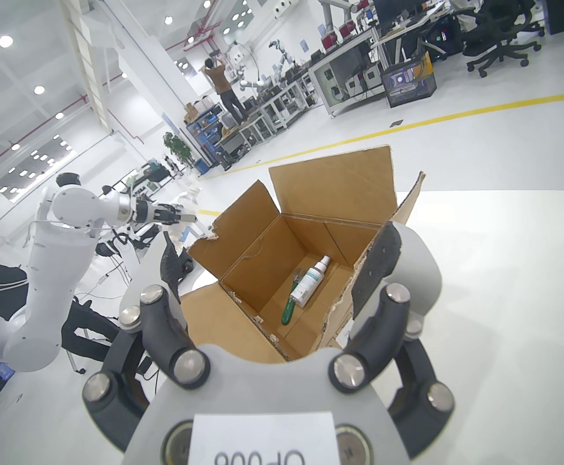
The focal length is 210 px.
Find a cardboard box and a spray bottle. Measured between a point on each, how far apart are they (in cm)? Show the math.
Cardboard box: at (335, 202), depth ≈ 38.0 cm
Spray bottle: at (314, 275), depth ≈ 49.8 cm
Gap in the image plane ≈ 15.9 cm
Depth gap = 49.8 - 38.0 = 11.8 cm
Total distance = sqrt(gap in the image plane^2 + depth gap^2) = sqrt(15.9^2 + 11.8^2) = 19.8 cm
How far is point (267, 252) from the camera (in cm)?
54.4
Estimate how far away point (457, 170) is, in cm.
128.6
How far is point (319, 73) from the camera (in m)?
3.362
